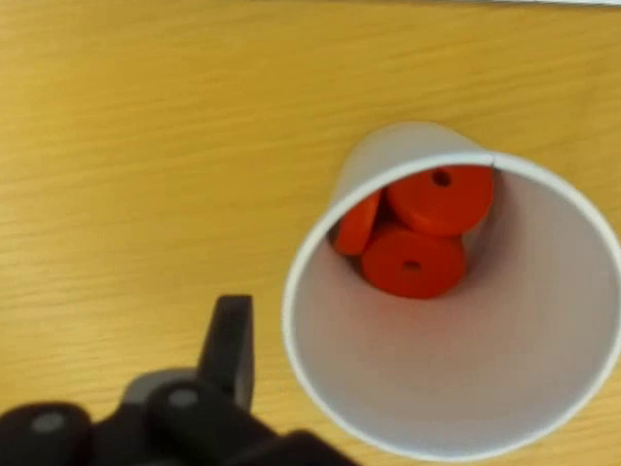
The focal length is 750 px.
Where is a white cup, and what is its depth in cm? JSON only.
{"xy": [451, 374], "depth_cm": 23.6}
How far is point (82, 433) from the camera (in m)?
0.10
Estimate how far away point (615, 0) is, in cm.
26.5
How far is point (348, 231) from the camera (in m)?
0.26
